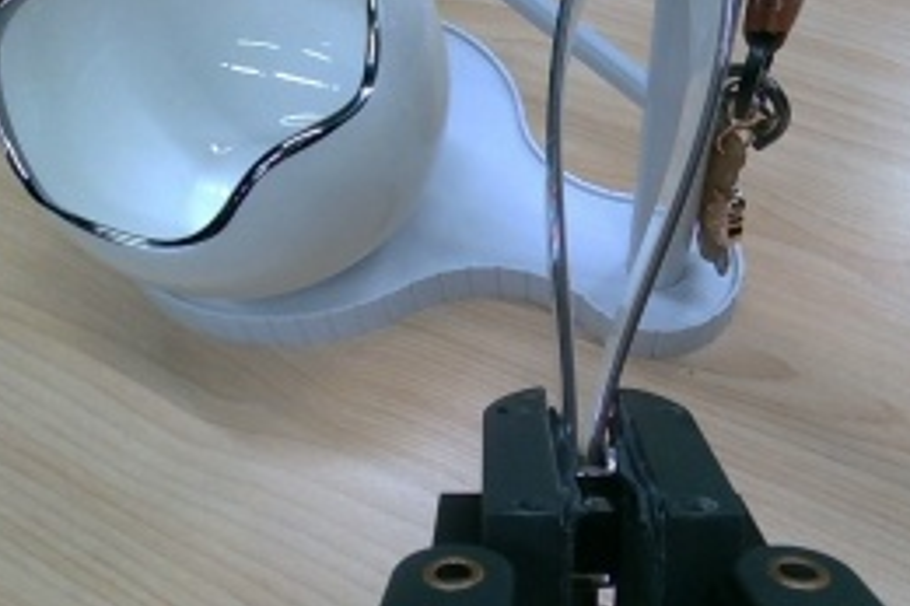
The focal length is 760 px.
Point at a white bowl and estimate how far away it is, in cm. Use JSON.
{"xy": [218, 120], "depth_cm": 27.7}
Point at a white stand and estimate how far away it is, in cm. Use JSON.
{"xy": [467, 253], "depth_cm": 26.7}
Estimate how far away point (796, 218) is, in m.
0.282
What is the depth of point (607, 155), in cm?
30.2
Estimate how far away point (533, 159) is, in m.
0.286
